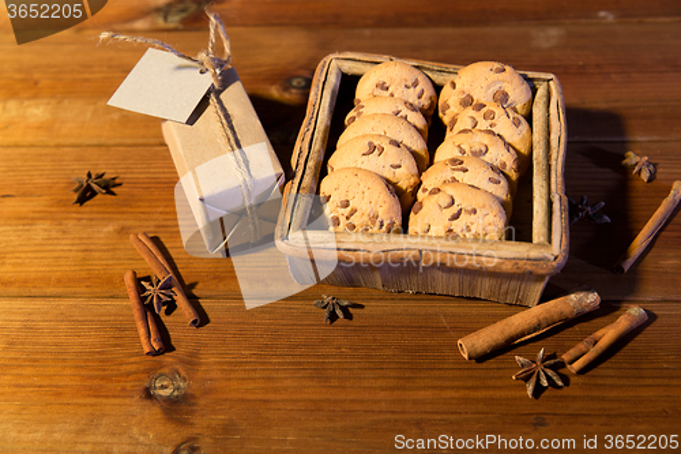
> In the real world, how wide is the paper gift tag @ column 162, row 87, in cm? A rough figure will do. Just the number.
5
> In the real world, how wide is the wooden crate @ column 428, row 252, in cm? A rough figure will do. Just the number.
18
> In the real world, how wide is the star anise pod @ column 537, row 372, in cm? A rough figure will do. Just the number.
3
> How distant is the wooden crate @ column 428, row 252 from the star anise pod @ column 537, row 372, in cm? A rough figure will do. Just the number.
11
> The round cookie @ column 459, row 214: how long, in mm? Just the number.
59
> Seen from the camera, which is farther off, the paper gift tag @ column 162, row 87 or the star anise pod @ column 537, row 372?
paper gift tag
